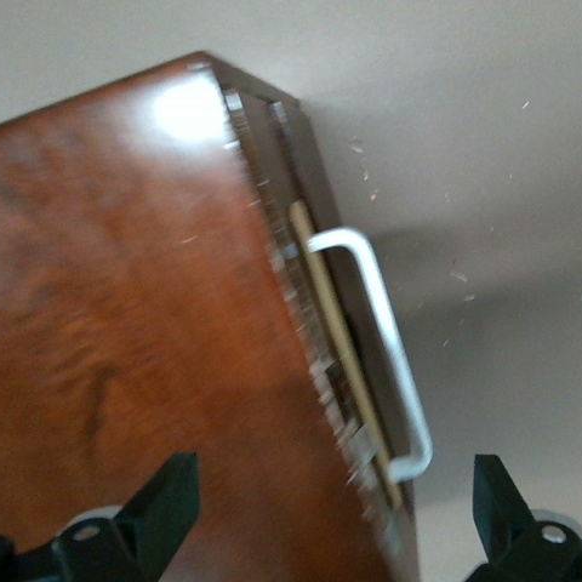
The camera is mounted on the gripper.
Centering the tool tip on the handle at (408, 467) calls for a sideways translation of 3.9 centimeters right.
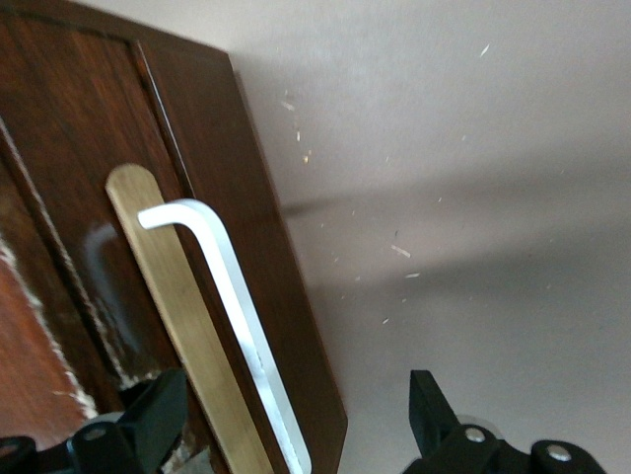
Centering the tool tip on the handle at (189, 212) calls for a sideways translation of 4.4 centimeters left.
